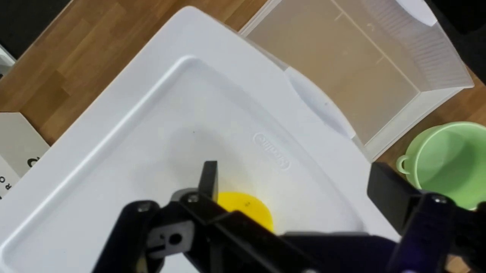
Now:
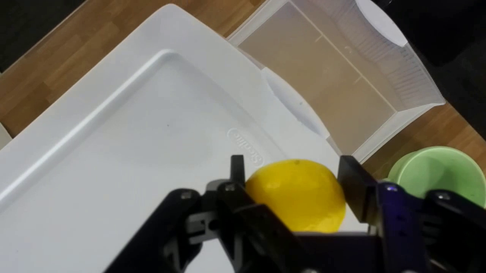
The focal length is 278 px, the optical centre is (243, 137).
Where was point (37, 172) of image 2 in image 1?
[73, 182]
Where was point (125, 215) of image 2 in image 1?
hidden
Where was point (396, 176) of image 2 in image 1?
[415, 152]
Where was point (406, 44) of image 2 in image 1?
[435, 23]
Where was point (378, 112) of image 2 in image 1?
[401, 92]
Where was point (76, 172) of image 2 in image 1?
[108, 180]
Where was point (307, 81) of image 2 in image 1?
[326, 63]
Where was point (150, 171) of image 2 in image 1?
[180, 177]
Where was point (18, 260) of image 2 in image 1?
[65, 260]
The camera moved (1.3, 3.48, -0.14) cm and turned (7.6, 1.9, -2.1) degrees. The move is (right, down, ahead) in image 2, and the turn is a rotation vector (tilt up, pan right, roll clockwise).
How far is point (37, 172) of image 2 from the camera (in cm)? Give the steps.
In image 1: (73, 182)
Lens distortion: small
Corrected for the turn = (73, 182) rotated by (-7.6, -1.9, 2.1) degrees = (52, 215)
Shift in y = 215 − 172 = 43 px
Pixels from centre = 215 − 137 = 78 px
Depth = (focal length × move down − pixels from centre × move ahead) ÷ shift = (278 × 3.48 − 78 × (-0.14)) ÷ 43 = (967.44 − (-10.92)) ÷ 43 = 978.36 ÷ 43 = 22.8 cm
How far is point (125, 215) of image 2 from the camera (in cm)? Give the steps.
In image 1: hidden, so can't triangulate
Depth ≈ 23.0 cm
